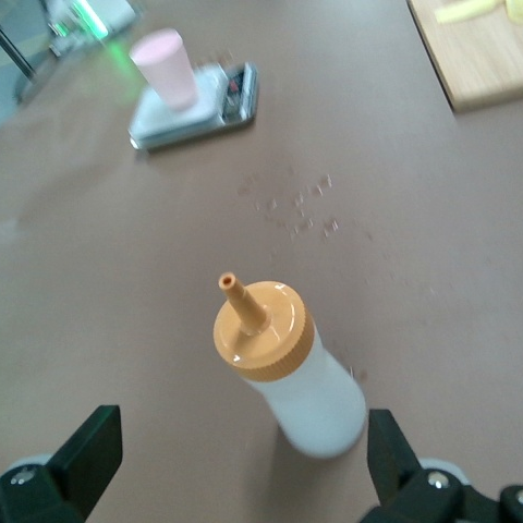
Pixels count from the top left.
How much does the wrist need to advance for the fingertips to be even with the orange nozzle in cm?
=> 5.3
alignment move for the orange nozzle in cm? Use signs: + is right and up.
=> [0.1, 2.6]
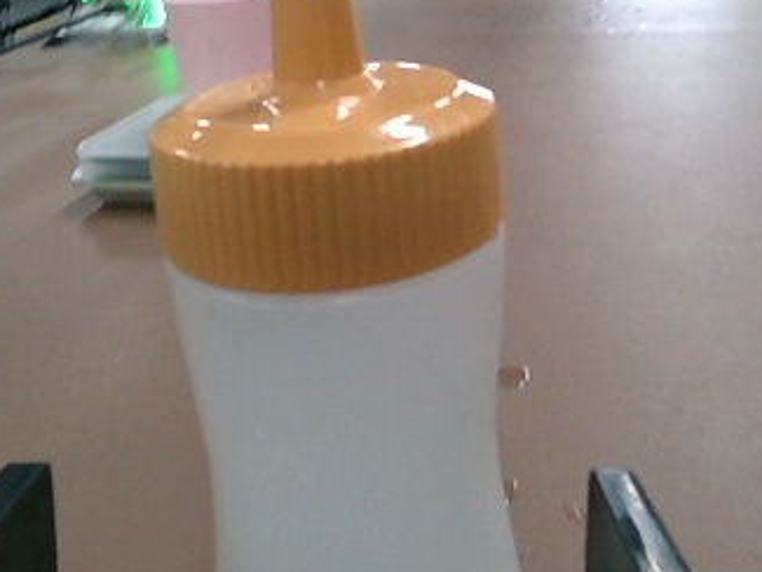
How much does the wrist need to advance for the fingertips to be even with the cup at pixel [219, 22] in cm?
=> 38.2
alignment move for the cup at pixel [219, 22] in cm? Use signs: + is right and up.
=> [-8.4, 9.5]
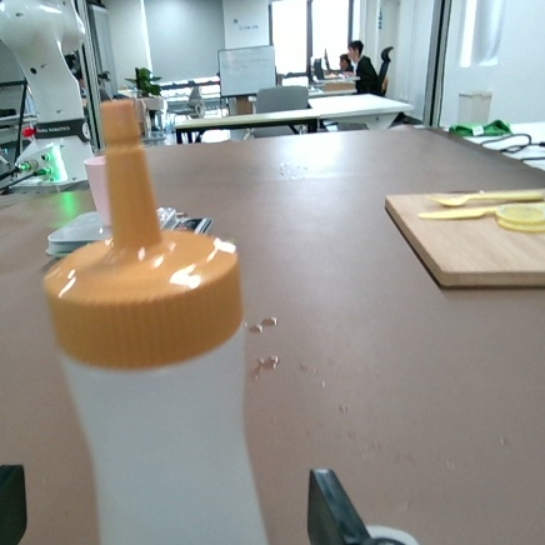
alignment move for the bottle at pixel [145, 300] in cm? Positive means right and up.
=> [-0.2, 6.6]
